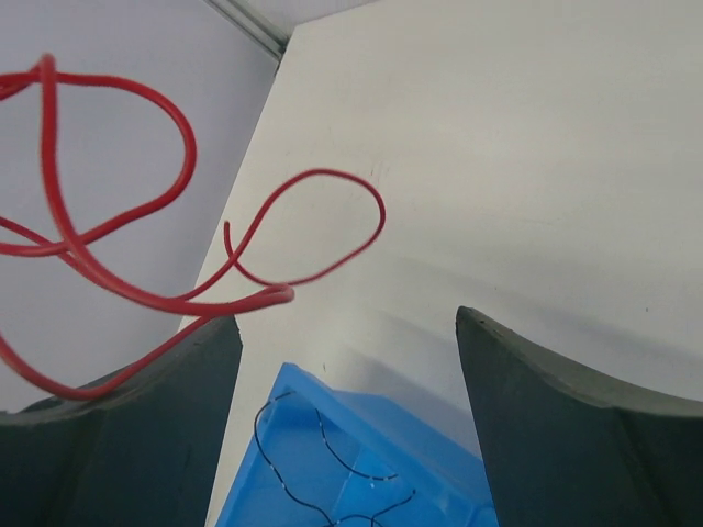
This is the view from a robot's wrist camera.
I want to know how far point (280, 71) is from the camera.
a) 251.0 centimetres
b) 498.1 centimetres
c) 126.5 centimetres
d) 63.7 centimetres
d) 63.7 centimetres
Any idea how far point (344, 314) is from point (509, 221)?
a) 17.4 centimetres
b) 9.0 centimetres
c) 2.4 centimetres
d) 4.6 centimetres
a) 17.4 centimetres
What is the direct line distance between point (379, 159) and point (482, 130)?
a) 3.6 centimetres
b) 11.2 centimetres
c) 6.4 centimetres
b) 11.2 centimetres
Point (509, 221) is how far from the camera?
a) 20.1 centimetres
b) 55.6 centimetres
c) 33.4 centimetres
d) 92.5 centimetres
c) 33.4 centimetres
the camera and point (482, 130) more than 20 centimetres apart?
a) No
b) Yes
b) Yes
Out of point (244, 85) and point (224, 440), which is closer in?
a) point (224, 440)
b) point (244, 85)
a) point (224, 440)
Depth to point (379, 159), please.
a) 148.7 centimetres
b) 44.6 centimetres
c) 99.6 centimetres
d) 66.6 centimetres
b) 44.6 centimetres
what depth is point (344, 314) at
a) 41.6 centimetres
b) 10.7 centimetres
c) 16.9 centimetres
d) 26.5 centimetres
a) 41.6 centimetres
